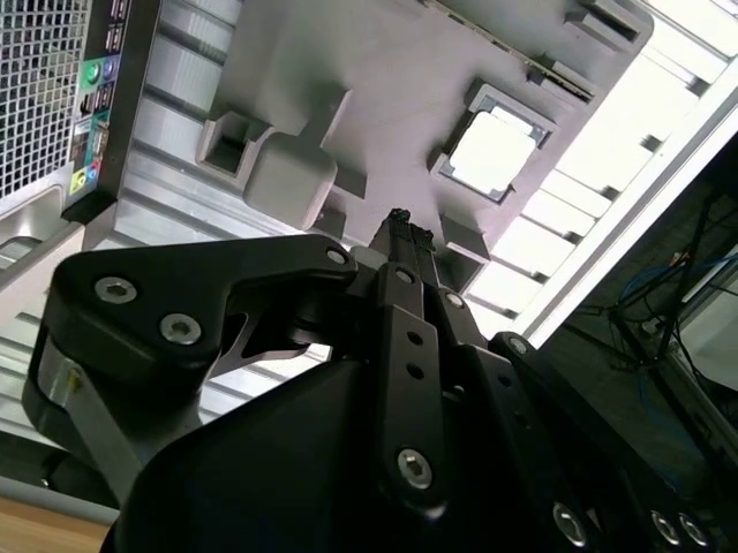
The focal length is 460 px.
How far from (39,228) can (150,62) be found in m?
0.122

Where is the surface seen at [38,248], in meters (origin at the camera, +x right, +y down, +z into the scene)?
(-0.184, -0.015, 0.253)

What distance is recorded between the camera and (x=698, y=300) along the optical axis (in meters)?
1.187

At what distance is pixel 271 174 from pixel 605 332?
1390 millimetres

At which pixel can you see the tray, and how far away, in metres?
(381, 69), 0.278 metres

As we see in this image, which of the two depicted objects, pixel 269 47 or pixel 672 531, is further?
pixel 269 47

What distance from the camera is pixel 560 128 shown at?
290mm

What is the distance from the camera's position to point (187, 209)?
33.9 cm

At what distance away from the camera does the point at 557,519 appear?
0.064m

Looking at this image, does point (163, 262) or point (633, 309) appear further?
point (633, 309)

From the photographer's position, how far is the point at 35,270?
0.247m

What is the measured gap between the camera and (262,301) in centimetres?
9.9

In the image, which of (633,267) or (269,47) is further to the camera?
(633,267)

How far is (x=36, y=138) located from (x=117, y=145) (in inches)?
2.84

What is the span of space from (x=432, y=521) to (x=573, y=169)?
30.4 centimetres

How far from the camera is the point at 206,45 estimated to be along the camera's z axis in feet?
0.918

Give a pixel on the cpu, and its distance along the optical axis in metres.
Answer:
(495, 151), 0.286 metres

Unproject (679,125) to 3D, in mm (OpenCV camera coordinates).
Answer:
(203, -97, 294)

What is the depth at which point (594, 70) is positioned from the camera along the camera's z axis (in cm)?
27.2
